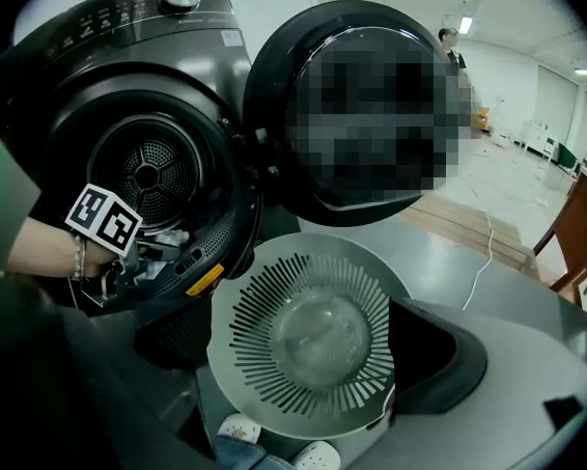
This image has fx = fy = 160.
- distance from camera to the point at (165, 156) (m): 0.479
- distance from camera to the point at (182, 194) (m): 0.587
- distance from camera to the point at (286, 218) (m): 0.453
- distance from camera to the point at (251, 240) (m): 0.370
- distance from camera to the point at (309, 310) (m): 0.486
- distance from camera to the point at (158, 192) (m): 0.510
